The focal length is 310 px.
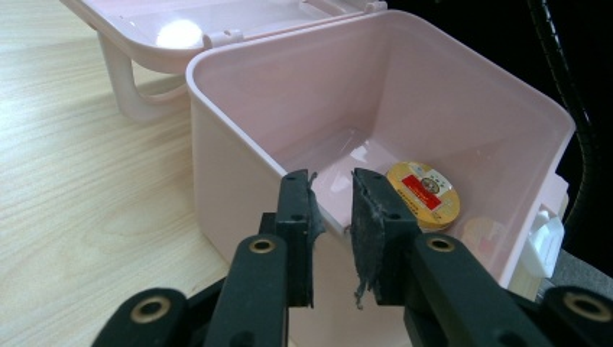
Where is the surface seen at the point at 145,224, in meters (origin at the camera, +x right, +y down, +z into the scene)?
(-0.114, 0.036, 0.220)

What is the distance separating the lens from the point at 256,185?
0.134 meters

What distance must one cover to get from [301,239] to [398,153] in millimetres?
264

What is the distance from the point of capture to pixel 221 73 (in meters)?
0.172

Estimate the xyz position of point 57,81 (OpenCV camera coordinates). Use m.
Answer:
(-0.227, -0.084, 0.283)

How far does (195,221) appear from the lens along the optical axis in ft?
0.762

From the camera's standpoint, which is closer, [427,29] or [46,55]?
[427,29]

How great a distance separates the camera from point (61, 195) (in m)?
0.217

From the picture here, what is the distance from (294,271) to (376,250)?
2.1cm

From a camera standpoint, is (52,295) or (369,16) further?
(369,16)

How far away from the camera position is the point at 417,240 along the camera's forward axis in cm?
7.1

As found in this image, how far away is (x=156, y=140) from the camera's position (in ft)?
0.886

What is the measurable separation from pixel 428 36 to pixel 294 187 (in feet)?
0.757

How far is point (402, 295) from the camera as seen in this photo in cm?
7.8

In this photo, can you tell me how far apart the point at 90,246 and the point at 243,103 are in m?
0.135

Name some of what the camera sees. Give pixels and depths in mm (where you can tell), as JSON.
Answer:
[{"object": "round tin", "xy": [422, 195], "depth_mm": 272}, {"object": "lid", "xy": [219, 22]}, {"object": "box", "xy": [239, 145], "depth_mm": 127}]

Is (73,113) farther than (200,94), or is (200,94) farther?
(73,113)

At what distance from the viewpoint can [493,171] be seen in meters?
0.263
